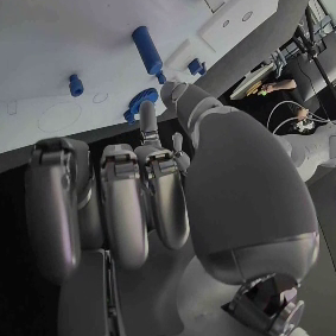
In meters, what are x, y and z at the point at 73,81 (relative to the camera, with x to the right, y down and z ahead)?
(-0.093, -0.061, 0.130)

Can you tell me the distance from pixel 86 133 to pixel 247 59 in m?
0.564

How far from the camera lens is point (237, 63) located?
44.5 cm

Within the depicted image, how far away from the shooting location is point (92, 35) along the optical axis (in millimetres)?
105

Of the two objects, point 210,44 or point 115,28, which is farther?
point 210,44

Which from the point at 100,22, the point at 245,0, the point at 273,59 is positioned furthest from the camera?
the point at 273,59

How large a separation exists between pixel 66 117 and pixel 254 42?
0.491 meters

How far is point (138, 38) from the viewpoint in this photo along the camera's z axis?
0.127 m

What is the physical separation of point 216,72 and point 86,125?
1.258 feet

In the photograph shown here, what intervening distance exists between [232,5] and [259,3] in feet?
0.248

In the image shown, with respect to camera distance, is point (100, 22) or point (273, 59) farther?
point (273, 59)

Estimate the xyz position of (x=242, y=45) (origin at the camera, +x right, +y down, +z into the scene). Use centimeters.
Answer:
(20.0, -26.2, 33.9)

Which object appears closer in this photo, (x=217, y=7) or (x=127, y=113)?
(x=217, y=7)

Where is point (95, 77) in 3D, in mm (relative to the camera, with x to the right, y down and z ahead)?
(-85, -77, 159)

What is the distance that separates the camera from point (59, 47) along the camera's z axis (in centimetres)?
9.7

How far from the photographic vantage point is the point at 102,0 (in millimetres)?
84

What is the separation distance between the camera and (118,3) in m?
0.093

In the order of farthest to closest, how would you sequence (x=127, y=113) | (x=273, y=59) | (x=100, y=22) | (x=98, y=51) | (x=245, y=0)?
1. (x=273, y=59)
2. (x=127, y=113)
3. (x=245, y=0)
4. (x=98, y=51)
5. (x=100, y=22)

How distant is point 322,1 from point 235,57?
128.7 cm

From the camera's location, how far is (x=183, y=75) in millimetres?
301

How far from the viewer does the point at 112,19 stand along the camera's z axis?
0.103 metres

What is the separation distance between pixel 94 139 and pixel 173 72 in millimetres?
215

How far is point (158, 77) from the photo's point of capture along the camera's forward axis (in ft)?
0.813
